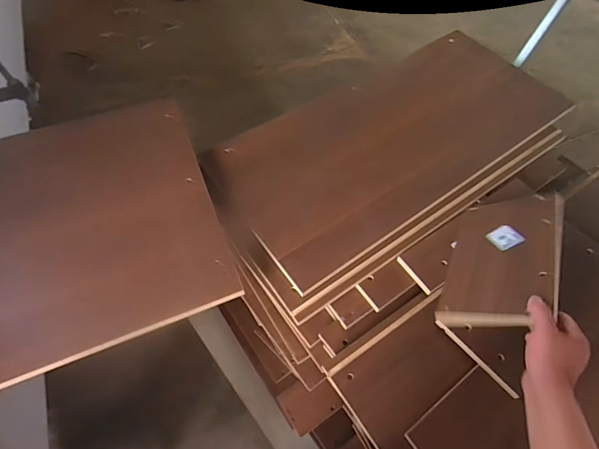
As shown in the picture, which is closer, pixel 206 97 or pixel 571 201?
pixel 571 201

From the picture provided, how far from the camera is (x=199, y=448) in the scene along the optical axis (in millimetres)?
1343

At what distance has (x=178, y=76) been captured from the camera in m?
2.431

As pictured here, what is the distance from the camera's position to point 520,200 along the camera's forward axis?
2.311 feet

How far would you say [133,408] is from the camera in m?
1.358

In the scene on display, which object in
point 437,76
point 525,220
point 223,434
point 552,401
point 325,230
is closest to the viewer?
point 552,401

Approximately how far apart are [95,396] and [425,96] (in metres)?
1.442

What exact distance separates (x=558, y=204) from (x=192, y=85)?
7.325ft

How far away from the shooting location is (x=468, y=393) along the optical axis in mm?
668

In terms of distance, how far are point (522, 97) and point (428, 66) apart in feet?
0.900

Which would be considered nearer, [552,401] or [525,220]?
[552,401]

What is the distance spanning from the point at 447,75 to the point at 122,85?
82.07 inches

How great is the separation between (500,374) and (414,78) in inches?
31.26

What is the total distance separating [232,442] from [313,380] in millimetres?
697

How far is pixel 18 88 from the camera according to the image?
4.526 ft

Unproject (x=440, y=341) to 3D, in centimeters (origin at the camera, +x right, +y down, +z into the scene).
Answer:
(26.9, 22.2, 70.4)

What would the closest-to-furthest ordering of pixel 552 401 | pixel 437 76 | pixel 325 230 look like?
pixel 552 401 < pixel 325 230 < pixel 437 76

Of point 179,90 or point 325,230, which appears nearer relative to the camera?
point 325,230

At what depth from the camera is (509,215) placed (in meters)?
0.691

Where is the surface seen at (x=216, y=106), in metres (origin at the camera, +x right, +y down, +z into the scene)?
(-0.482, -0.697, 2.249)

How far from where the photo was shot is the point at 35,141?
88.6cm

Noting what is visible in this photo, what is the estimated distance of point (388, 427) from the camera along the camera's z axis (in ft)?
2.183

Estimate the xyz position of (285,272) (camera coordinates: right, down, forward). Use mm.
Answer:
(-27, 98, 770)
